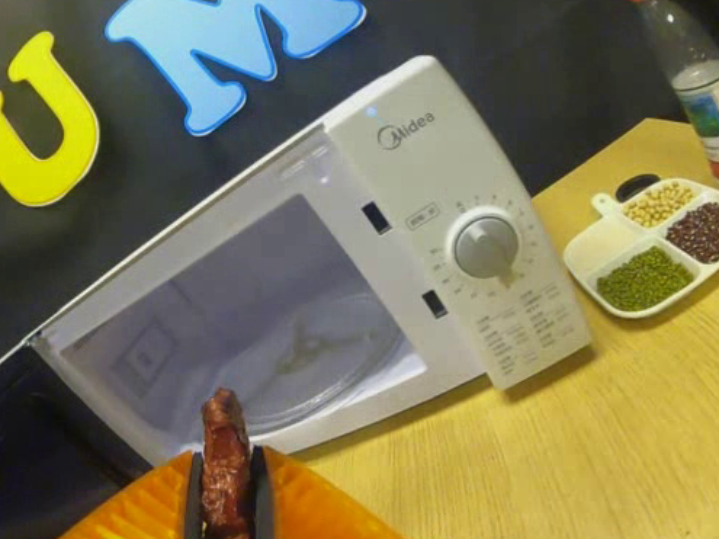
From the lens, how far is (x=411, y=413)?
353mm

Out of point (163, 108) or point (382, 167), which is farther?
point (163, 108)

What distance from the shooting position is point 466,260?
0.853 feet

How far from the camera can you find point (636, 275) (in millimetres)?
328

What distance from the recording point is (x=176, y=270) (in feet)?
0.93

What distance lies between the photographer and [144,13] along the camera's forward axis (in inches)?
23.20

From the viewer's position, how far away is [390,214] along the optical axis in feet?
0.83

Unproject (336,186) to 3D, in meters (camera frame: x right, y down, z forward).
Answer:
(-0.012, -0.052, 0.261)

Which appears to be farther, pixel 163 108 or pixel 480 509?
pixel 163 108

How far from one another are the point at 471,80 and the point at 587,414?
544mm

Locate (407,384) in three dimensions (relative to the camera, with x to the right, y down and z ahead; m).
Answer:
(0.037, 0.092, 0.331)

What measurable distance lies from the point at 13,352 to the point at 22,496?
0.13 m

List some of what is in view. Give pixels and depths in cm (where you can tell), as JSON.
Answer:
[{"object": "orange ribbed plate", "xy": [135, 529], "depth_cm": 8.2}, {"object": "round knob", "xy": [487, 246], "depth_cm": 25.5}, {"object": "white divided tray", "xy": [599, 253], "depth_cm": 37.8}, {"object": "wooden tabletop", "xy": [708, 449]}, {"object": "glass turntable", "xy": [323, 361]}]

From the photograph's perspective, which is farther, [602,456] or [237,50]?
[237,50]

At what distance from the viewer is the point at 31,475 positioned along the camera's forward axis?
24.0 cm

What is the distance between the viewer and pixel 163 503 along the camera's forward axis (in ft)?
0.31

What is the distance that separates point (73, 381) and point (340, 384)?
21.7 centimetres

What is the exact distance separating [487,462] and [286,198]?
0.741 feet
